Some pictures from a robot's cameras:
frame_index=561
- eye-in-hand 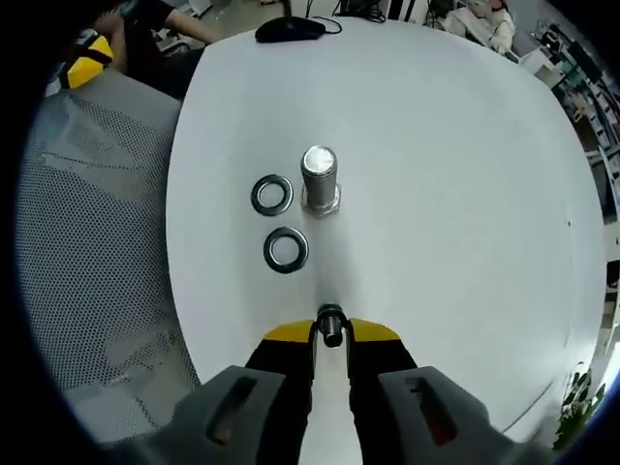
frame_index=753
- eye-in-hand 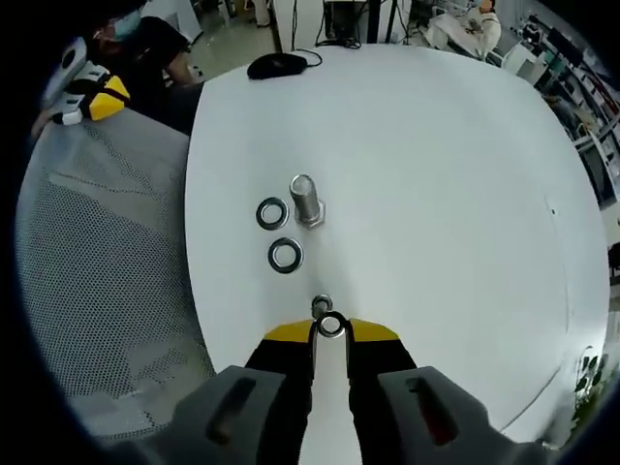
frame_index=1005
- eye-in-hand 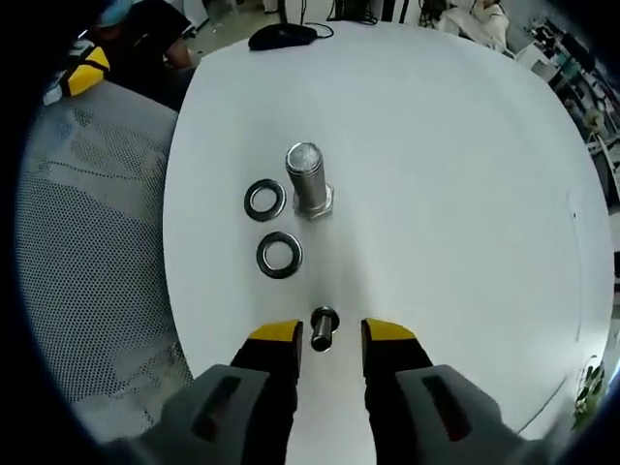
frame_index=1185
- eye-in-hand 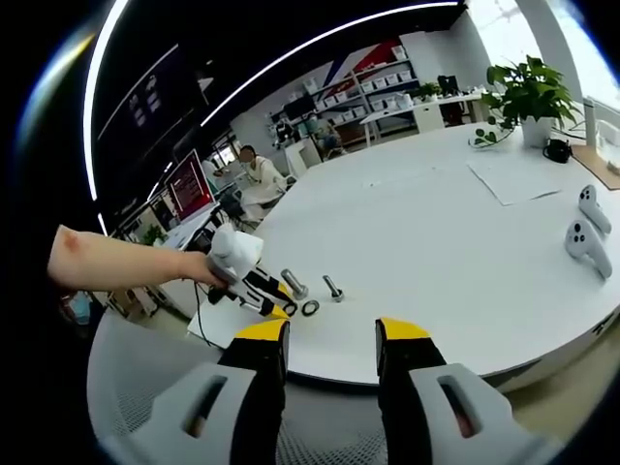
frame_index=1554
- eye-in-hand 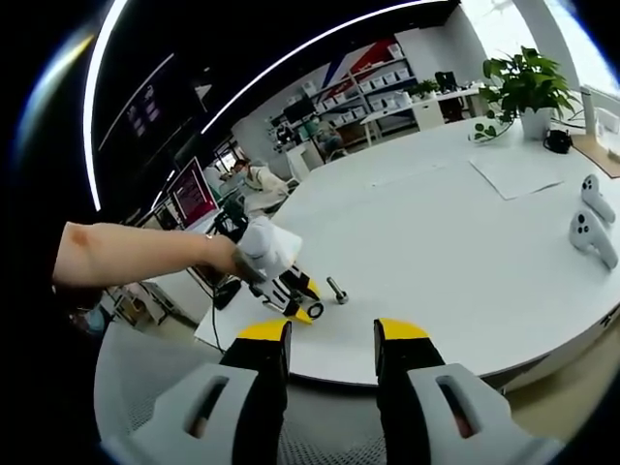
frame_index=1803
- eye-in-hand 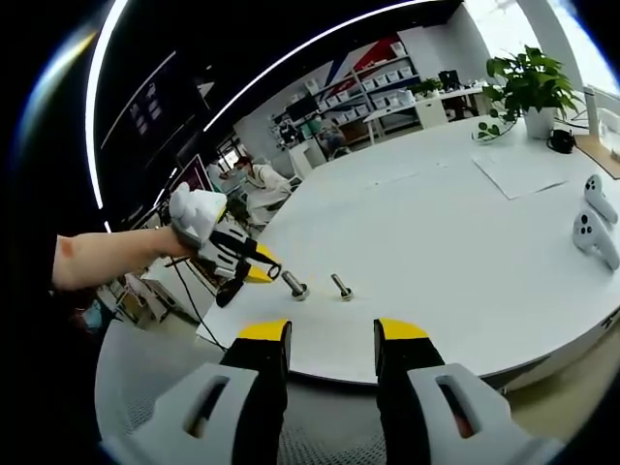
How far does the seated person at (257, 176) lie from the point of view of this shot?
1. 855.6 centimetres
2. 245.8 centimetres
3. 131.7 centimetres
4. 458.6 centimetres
2
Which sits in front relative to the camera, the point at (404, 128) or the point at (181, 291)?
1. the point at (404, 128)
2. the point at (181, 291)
2
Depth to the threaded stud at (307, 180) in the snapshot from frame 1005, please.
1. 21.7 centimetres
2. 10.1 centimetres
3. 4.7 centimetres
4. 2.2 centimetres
2
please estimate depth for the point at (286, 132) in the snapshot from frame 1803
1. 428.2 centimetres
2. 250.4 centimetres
1
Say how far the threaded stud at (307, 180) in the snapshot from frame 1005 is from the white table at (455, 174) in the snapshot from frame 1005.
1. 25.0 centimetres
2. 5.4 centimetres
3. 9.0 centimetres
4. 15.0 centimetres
4
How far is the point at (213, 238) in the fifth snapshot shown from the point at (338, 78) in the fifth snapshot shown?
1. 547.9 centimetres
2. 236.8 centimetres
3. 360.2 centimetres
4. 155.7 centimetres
1
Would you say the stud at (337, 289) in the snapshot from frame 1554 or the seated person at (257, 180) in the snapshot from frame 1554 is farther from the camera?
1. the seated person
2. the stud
1
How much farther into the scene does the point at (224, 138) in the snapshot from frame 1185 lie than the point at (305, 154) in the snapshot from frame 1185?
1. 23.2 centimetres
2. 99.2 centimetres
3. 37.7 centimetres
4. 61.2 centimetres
2
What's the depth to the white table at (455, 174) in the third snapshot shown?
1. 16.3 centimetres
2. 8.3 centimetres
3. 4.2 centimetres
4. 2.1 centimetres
1
